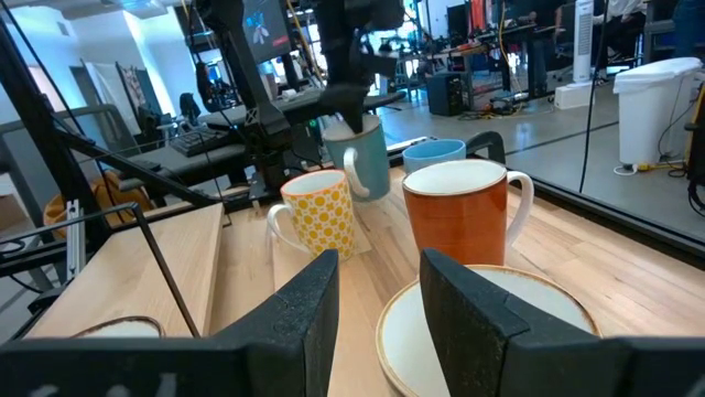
Determine whether the reddish-brown mug at (454,189) is within 50 centimetres of the end-effector fingertips. Reply YES or NO.
YES
From the tips of the fingers, how far forward along the approach axis is the yellow-patterned mug at (316,204)? Reply in plain English.
I'd say 29.6 centimetres.
How much do the fingers need to go left or right to get in line with the yellow-patterned mug at (316,204)? Reply in plain English.
It comes to 5.4 centimetres to the left.
